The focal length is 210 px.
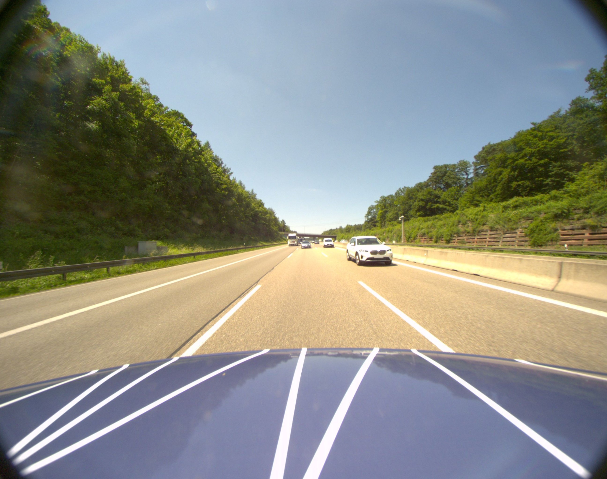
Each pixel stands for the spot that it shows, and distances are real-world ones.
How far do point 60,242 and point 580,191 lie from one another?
1817 inches

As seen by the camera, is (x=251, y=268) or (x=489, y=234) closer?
(x=251, y=268)

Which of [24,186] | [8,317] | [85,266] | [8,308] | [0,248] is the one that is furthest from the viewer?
[24,186]

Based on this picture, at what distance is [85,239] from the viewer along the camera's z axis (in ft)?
46.8

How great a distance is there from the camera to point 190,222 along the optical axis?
29.6 m

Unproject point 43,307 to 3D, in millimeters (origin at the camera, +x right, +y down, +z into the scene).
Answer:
(-7378, 1854, 6012)

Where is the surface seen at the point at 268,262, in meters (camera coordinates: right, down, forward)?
(-2.81, 1.60, 16.45)

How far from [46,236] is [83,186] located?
285 inches

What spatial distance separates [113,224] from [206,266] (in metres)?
11.4

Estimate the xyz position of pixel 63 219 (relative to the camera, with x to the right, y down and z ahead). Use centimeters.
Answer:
(-1694, -154, 1498)

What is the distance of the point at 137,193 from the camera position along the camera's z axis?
2236 centimetres

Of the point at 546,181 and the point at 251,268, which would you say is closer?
the point at 251,268

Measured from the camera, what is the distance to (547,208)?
26.9m

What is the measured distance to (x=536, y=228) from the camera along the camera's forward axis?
27215 mm

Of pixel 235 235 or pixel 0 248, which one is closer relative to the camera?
pixel 0 248

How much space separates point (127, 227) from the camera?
20.0 meters

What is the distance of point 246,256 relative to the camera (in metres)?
23.5

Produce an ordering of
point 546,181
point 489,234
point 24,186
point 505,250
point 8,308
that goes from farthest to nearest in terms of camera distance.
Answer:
point 546,181, point 489,234, point 505,250, point 24,186, point 8,308

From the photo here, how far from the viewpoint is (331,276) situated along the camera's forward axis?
941 cm

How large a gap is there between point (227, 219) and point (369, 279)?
4358 cm

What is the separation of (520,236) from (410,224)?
33595 mm

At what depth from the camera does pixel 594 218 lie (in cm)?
2201

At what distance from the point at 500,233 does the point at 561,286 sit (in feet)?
119
